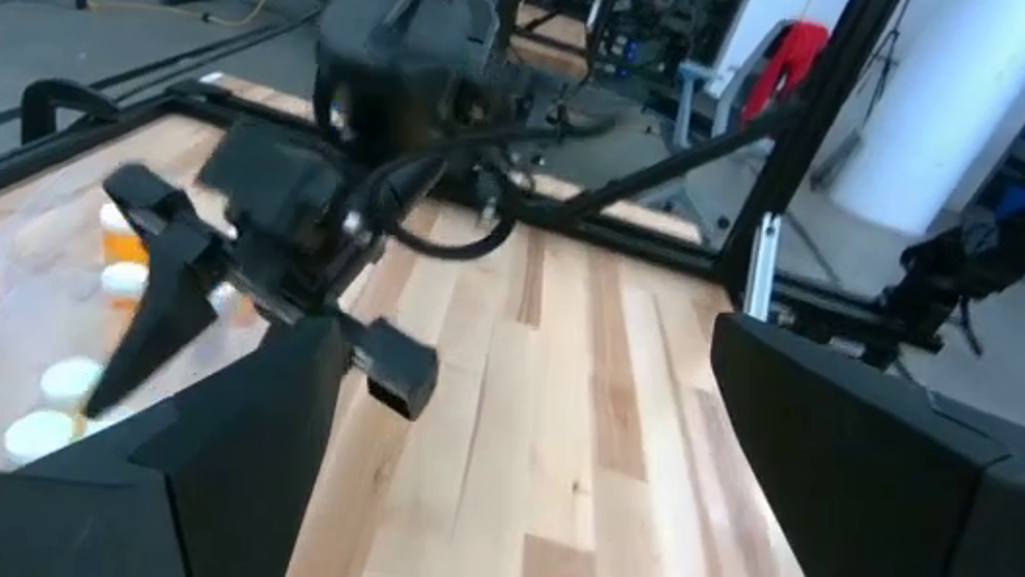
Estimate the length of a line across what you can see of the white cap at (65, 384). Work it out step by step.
Real size: about 3.2 cm
Endpoints: (47, 403), (90, 360)
Size in the image = sqrt((90 - 47)^2 + (403 - 360)^2) = 61 px
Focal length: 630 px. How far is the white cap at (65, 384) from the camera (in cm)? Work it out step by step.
Depth = focal length * real size / size in the image = 630 * 3.2 / 61 = 33.0 cm
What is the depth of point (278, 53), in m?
3.729
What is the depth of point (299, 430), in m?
0.088
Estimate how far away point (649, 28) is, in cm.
247.6
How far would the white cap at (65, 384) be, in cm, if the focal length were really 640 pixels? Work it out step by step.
Depth = focal length * real size / size in the image = 640 * 3.2 / 61 = 33.6 cm
